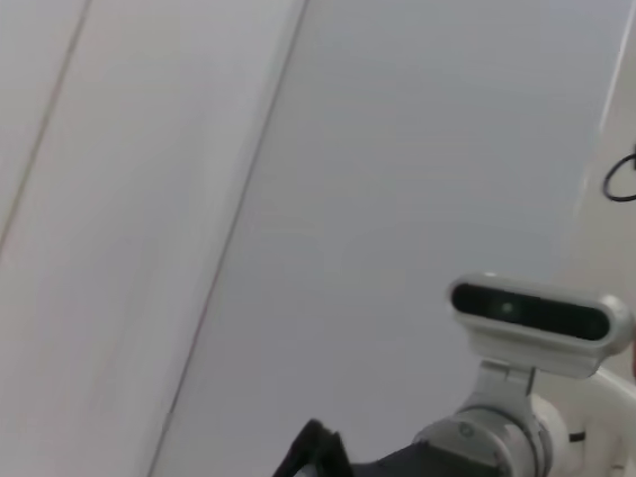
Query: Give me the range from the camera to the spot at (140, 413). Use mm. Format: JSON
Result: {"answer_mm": 740}
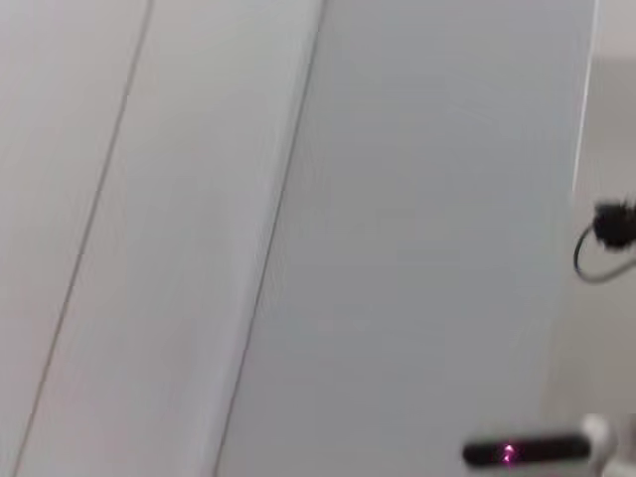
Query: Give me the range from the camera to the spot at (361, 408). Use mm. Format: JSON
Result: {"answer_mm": 751}
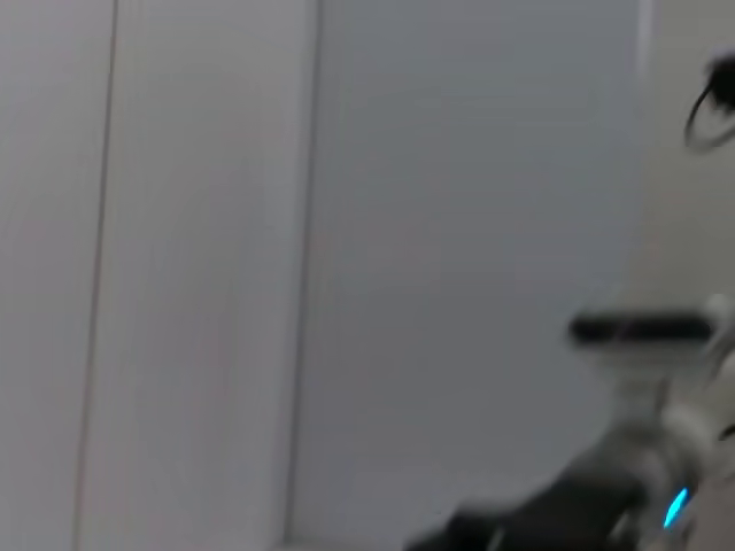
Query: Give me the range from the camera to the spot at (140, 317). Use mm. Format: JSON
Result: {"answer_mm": 552}
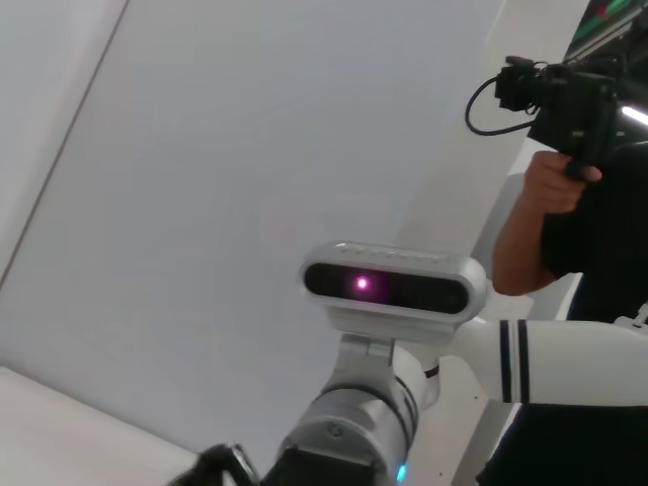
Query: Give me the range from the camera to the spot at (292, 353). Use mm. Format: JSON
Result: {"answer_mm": 699}
